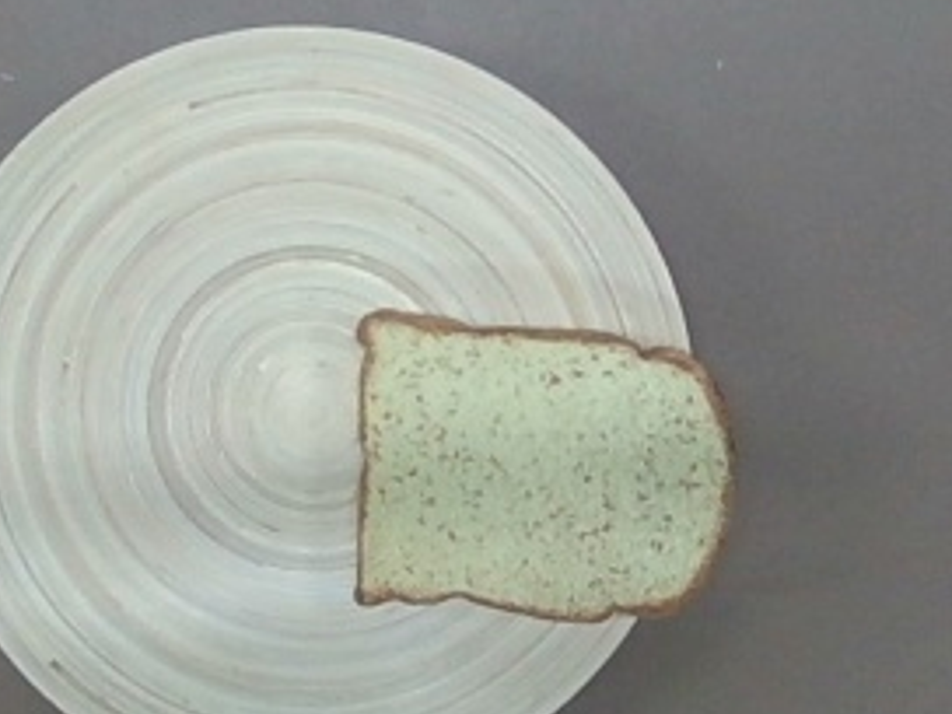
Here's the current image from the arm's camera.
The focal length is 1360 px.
> From this photo, how wide is the bread @ [537, 470]?
About 0.141 m.
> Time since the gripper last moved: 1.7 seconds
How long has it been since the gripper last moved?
1.7 seconds
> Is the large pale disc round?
Yes, it is round.
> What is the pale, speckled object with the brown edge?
It looks like a slice of bread.
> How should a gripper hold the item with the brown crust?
Gently, by its crust edges, without squashing it.
> What's the depth to the plate @ [148, 425]?
About 0.545 m.
